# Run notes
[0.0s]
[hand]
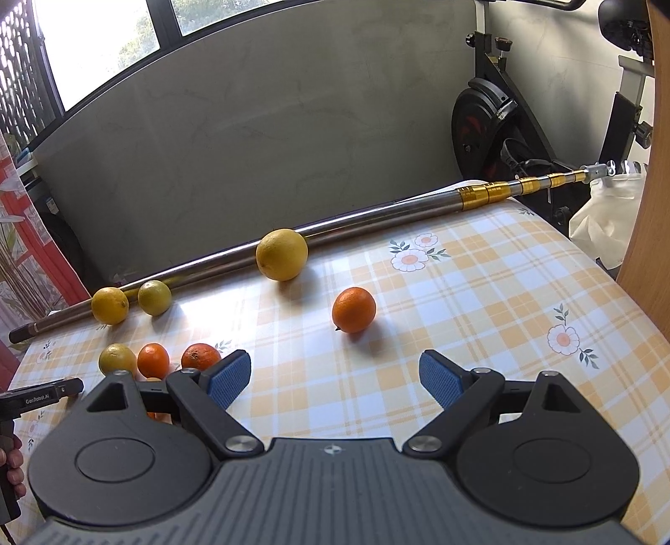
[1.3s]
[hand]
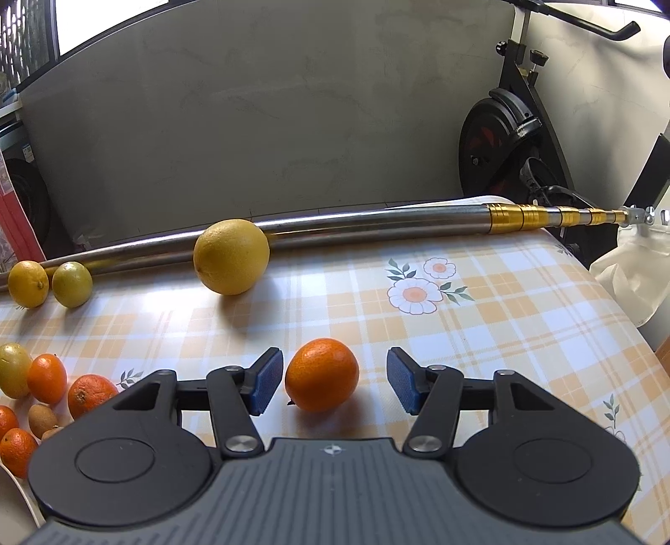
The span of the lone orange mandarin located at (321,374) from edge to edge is 3.4 centimetres.
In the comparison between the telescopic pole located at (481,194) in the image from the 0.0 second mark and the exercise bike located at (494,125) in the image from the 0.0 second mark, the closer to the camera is the telescopic pole.
